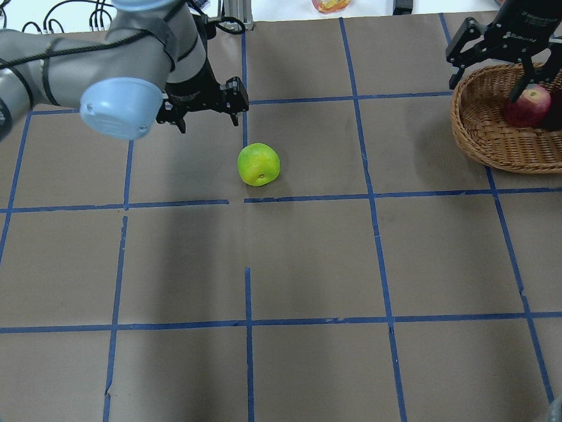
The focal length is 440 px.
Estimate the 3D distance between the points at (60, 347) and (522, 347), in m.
0.79
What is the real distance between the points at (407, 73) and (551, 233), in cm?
43.4
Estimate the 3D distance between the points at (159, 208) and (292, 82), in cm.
41.0
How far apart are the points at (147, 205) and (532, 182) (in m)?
0.76
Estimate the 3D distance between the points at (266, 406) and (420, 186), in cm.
50.4
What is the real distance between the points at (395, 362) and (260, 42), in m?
0.74
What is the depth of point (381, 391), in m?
0.73
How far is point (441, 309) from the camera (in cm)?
77.5
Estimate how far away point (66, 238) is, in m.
0.87
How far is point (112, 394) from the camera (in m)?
0.75
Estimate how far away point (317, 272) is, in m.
0.82
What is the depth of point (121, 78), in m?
0.44
